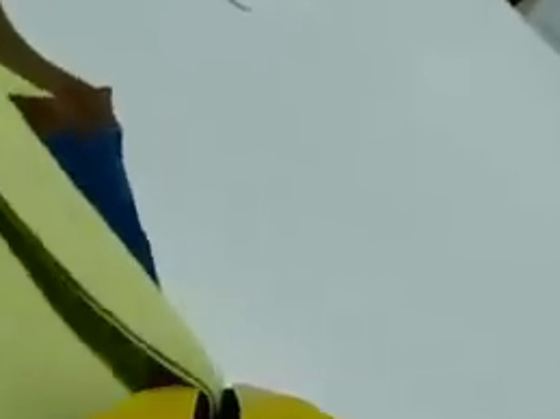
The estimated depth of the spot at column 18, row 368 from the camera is 4.3 in.
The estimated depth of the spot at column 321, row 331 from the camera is 6.7 in.
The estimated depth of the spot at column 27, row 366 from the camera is 4.3 in.
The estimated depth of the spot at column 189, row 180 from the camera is 7.1 in.
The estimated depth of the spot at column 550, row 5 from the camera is 63.6 in.
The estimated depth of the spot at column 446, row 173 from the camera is 10.4 in.
